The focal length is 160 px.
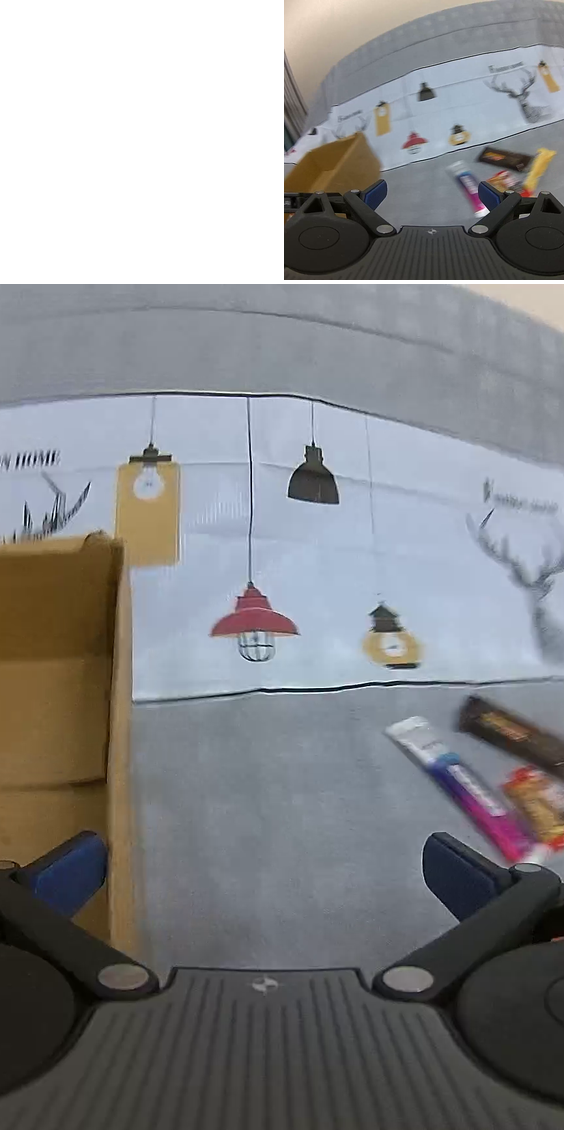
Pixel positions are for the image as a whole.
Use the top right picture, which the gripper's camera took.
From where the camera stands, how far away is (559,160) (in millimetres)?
249

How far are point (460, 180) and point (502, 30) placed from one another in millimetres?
556

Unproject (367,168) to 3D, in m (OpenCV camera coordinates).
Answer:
(-0.152, 0.075, 0.407)

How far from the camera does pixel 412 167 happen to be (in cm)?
42.8

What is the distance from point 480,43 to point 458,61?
11.4cm

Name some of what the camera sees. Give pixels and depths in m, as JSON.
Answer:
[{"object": "grey couch", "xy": [423, 194], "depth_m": 0.335}]

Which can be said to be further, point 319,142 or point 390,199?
point 319,142

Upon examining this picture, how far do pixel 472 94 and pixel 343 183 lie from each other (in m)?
0.431

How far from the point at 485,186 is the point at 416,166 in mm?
321

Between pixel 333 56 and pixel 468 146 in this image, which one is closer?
pixel 468 146

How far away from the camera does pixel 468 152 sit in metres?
0.392

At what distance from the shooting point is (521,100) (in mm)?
421

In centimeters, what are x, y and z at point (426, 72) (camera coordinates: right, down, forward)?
(0.5, -23.2, 51.8)

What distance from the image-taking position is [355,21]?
2.089ft

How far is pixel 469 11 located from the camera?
0.466m

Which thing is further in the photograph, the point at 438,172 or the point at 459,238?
the point at 438,172

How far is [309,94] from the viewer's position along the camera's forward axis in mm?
918

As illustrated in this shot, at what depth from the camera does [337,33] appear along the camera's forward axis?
678 mm
